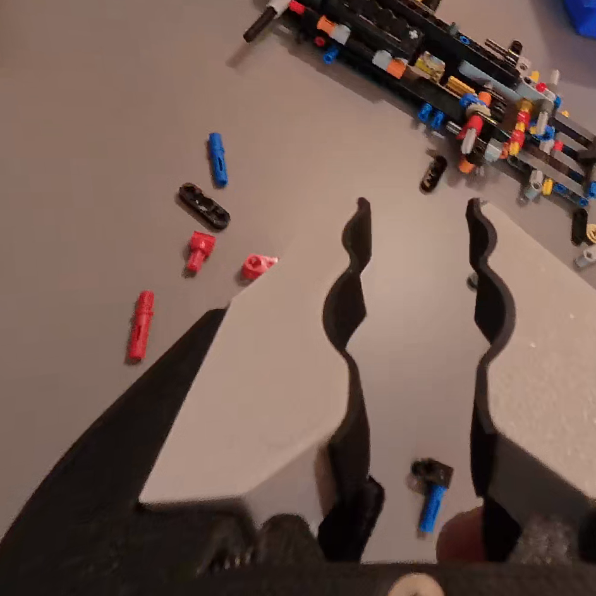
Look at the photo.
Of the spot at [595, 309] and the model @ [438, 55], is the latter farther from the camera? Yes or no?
Yes
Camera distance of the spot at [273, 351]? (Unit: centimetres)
8.8 centimetres
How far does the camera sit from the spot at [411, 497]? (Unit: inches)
7.7 inches
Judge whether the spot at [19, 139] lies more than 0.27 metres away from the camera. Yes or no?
No
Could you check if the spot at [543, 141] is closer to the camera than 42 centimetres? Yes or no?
Yes
